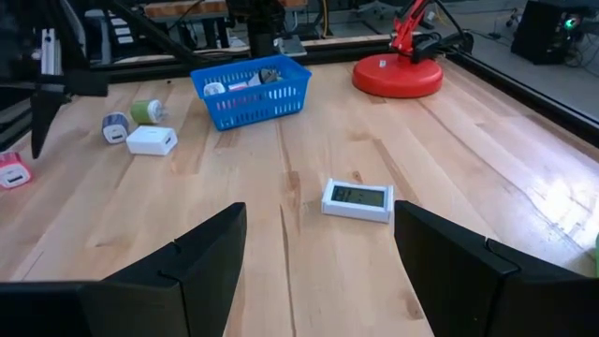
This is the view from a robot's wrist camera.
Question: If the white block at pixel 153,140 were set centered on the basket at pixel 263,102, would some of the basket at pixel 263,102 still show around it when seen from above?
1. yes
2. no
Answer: 1. yes

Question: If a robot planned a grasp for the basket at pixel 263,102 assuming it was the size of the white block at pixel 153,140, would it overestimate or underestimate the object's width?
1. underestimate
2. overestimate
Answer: 1. underestimate

